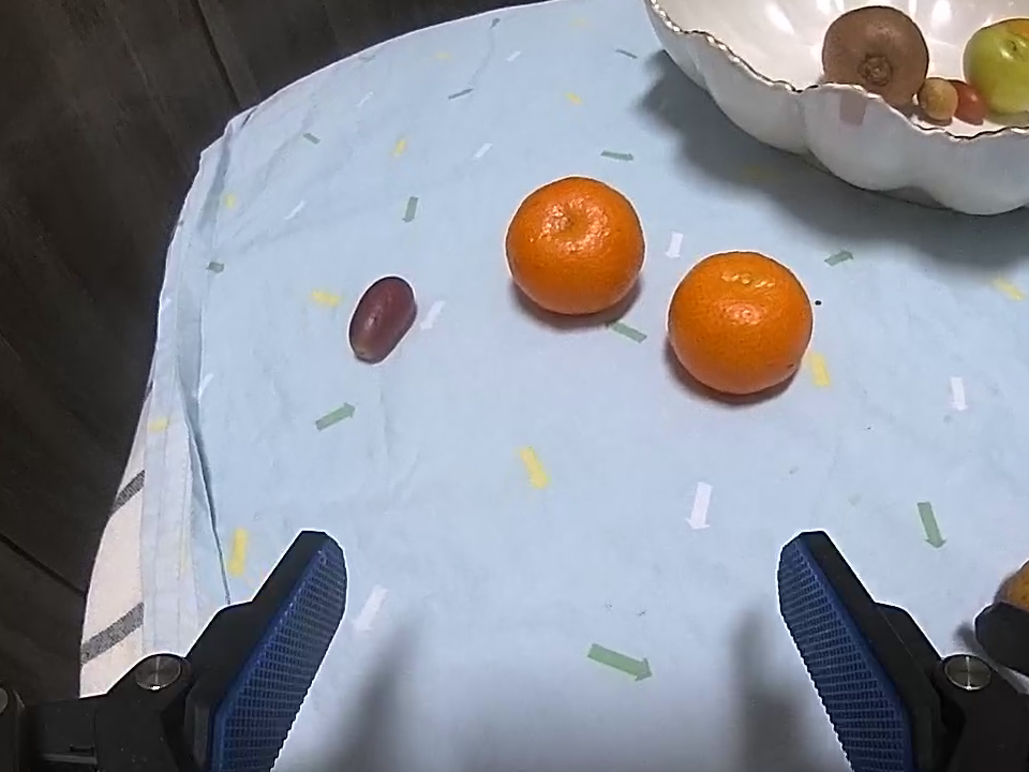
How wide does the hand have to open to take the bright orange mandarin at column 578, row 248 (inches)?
The real-world width of the bright orange mandarin at column 578, row 248 is close to 1.8 inches.
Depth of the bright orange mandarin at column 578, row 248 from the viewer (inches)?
Measured from the camera, the bright orange mandarin at column 578, row 248 is 8.3 inches away.
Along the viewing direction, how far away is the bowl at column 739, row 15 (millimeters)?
Seen from the camera, the bowl at column 739, row 15 lies at a depth of 339 millimeters.
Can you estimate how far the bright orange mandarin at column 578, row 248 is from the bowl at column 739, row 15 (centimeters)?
Measured in 3D, the distance from the bowl at column 739, row 15 to the bright orange mandarin at column 578, row 248 is 23.3 centimeters.
